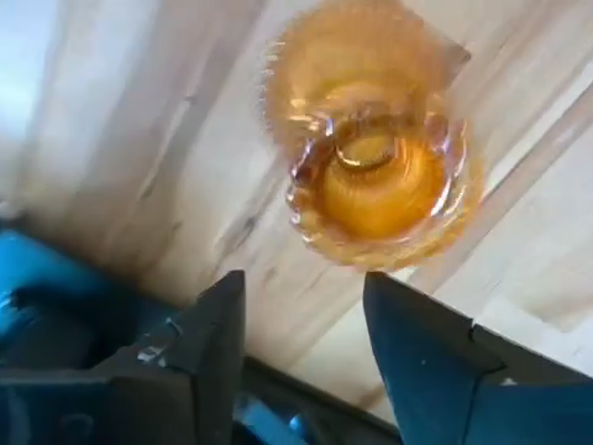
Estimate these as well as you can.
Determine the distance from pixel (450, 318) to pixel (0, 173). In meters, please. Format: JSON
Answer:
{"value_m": 0.204}
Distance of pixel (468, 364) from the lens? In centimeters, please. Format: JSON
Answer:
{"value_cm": 6.2}
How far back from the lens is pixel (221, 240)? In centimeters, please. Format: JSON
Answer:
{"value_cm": 19.5}
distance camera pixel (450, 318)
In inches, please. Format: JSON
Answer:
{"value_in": 3.1}
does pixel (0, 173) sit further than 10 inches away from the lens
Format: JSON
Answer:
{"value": false}
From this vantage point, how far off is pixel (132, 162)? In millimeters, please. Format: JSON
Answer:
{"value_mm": 179}
